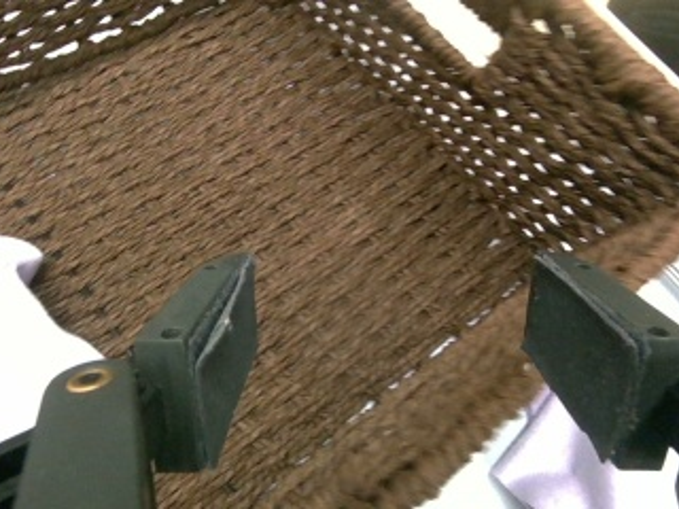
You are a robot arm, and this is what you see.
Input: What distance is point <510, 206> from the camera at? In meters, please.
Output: 0.234 m from the camera.
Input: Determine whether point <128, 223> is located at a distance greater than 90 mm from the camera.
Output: yes
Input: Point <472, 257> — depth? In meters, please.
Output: I'd estimate 0.239 m.
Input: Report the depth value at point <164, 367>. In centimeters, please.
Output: Around 6.8 cm.
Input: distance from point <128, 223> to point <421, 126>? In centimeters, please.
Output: approx 16.2 cm
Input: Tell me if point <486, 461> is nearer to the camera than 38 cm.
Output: yes
